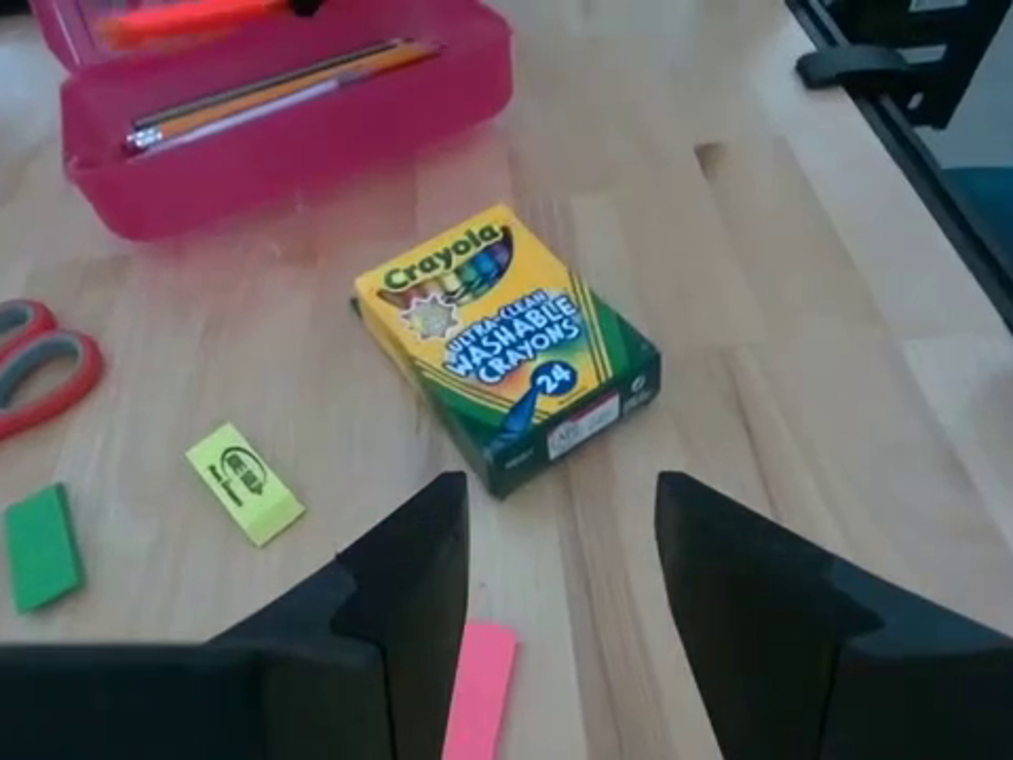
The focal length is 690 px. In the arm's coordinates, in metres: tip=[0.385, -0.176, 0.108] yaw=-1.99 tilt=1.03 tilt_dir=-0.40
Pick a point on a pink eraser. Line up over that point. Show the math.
Pink eraser: at (482, 687)
Where the gripper would land: (557, 696)
Offset right in the image ≈ -0.022 m
Offset up in the image ≈ 0.002 m
Image right, in the arm's axes = (cos(yaw), sin(yaw)) = (cos(-1.99), sin(-1.99)) = (-0.407, -0.913)
Image up, in the arm's axes = (-sin(yaw), cos(yaw)) = (0.913, -0.407)
Move = offset right · image right + offset up · image up = -0.022 · (-0.407, -0.913) + 0.002 · (0.913, -0.407) = (0.011, 0.019) m
New position = tip + move = (0.385, -0.176) + (0.011, 0.019) = (0.396, -0.157) m
Distance to move = √(0.011² + 0.019²) = 0.022 m
Lined up before moving (within 0.02 m)? 0.022 ≥ 0.02, so no
